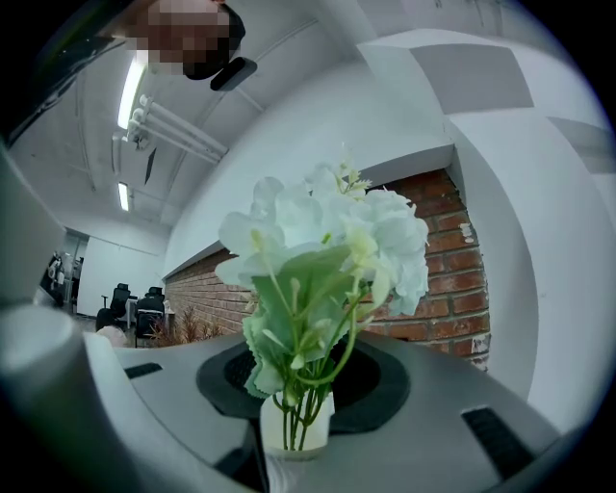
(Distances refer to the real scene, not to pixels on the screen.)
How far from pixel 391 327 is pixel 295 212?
44.9 centimetres

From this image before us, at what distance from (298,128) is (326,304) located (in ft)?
3.091

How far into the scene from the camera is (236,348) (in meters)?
0.066

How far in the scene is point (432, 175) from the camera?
1.223 feet

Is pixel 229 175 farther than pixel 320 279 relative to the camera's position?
Yes

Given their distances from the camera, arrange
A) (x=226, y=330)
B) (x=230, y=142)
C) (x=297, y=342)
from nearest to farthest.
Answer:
(x=297, y=342)
(x=226, y=330)
(x=230, y=142)

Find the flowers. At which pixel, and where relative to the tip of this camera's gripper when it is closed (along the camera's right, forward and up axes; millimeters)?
[319, 259], offset (13, -39, 50)

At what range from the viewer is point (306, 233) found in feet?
0.263

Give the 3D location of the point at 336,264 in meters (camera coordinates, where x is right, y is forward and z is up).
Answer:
(0.014, 0.067, -0.005)

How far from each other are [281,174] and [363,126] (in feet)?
1.303

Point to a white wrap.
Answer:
(318, 435)

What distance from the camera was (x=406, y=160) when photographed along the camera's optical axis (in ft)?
1.075

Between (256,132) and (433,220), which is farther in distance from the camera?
(256,132)

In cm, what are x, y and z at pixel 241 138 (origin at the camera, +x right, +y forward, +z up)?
(-75.0, 134.5, 134.3)

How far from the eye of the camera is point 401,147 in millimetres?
323

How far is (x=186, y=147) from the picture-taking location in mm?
1268

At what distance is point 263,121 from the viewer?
1.090 metres

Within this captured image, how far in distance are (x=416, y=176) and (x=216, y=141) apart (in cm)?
210.8

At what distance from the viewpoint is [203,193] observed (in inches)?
62.16
